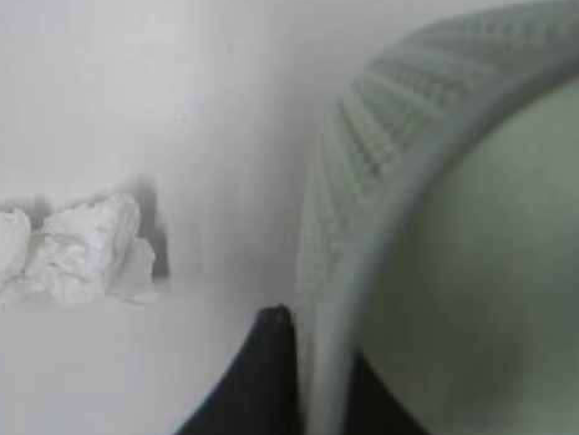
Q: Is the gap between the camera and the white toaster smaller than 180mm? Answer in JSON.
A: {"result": null}
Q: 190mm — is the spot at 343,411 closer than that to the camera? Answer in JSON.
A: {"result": true}
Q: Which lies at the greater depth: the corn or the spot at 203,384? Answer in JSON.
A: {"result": null}
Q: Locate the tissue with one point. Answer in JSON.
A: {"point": [19, 257]}
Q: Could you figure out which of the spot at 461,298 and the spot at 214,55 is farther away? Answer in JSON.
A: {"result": "spot at 214,55"}
